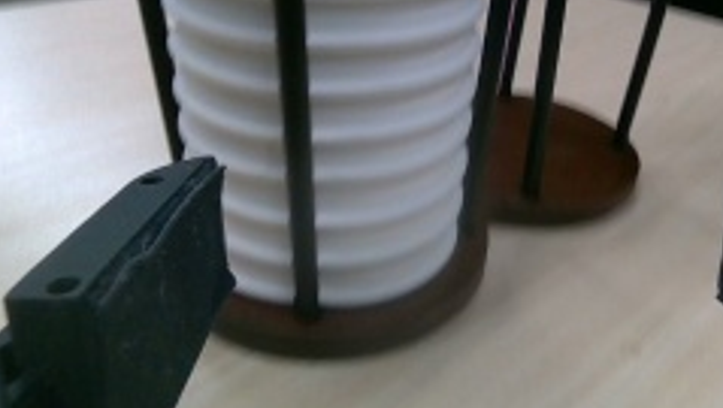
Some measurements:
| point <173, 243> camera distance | 7.5cm. |
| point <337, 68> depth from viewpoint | 15.0cm. |
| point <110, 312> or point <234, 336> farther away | Point <234, 336>. |
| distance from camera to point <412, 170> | 17.2cm. |
